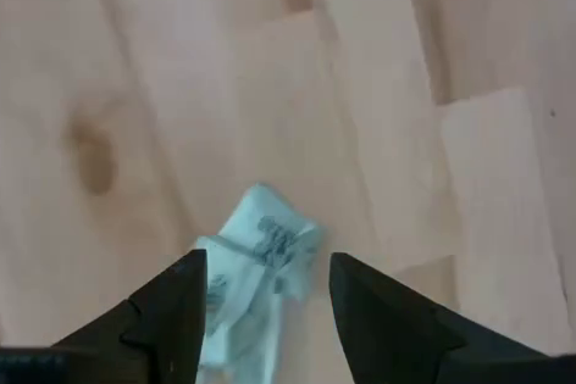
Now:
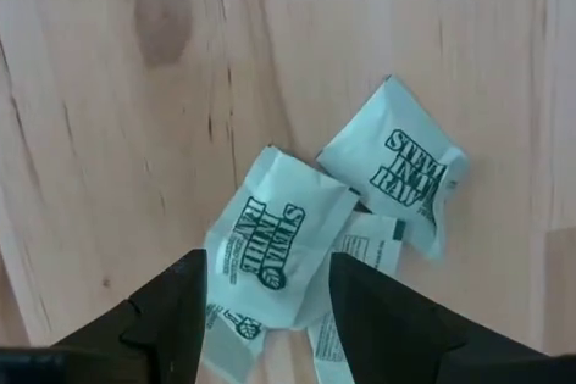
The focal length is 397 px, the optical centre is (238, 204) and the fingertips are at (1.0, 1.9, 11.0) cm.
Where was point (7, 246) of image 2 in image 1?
[1, 306]
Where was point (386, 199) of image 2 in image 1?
[263, 265]
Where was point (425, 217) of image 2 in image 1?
[294, 275]
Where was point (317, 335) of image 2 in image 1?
[237, 369]
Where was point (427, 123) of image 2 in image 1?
[287, 210]
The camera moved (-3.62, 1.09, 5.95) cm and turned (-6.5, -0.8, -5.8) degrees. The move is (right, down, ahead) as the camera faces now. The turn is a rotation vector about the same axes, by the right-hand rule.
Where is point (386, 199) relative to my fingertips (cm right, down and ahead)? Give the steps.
Match in image 1: (263, 265)
Lens distortion: small
Corrected for the turn = (263, 265) rotated by (6.5, 0.8, 5.8) degrees = (264, 222)
Parallax in x = 264 - 386 = -122 px
Pixels from centre = 264 - 238 = 26 px
Depth = (focal length × move right - pixels from centre × move ahead) / parallax = (397 × (-3.62) - 26 × 5.95) / (-122) = (-1437.14 - 154.7) / (-122) = -1591.84 / (-122) = 13.0 cm
Right of the camera = (x - centre x) × depth / focal length = (386 - 238) × 13.0 / 397 = 4.8 cm
Down from the camera = (y - centre y) × depth / focal length = (199 - 204) × 13.0 / 397 = -0.2 cm
Offset = (right, down, depth) - fingertips = (4.8, -0.2, 13.0) - (1.0, 1.9, 11.0) = (3.8, -2.1, 2.0) cm
If I closed now, would that point be between the fingertips? no
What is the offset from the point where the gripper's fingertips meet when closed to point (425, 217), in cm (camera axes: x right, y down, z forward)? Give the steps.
Match in image 1: (294, 275)
Lens distortion: small
Corrected for the turn = (294, 275) rotated by (6.5, 0.8, 5.8) degrees = (294, 235)
Parallax in x = 294 - 425 = -131 px
Pixels from centre = 294 - 238 = 56 px
Depth = (focal length × move right - pixels from centre × move ahead) / parallax = (397 × (-3.62) - 56 × 5.95) / (-131) = (-1437.14 - 333.2) / (-131) = -1770.34 / (-131) = 13.5 cm
Right of the camera = (x - centre x) × depth / focal length = (425 - 238) × 13.5 / 397 = 6.4 cm
Down from the camera = (y - centre y) × depth / focal length = (217 - 204) × 13.5 / 397 = 0.4 cm
Offset = (right, down, depth) - fingertips = (6.4, 0.4, 13.5) - (1.0, 1.9, 11.0) = (5.4, -1.5, 2.5) cm
If I closed now, would that point be between the fingertips? no
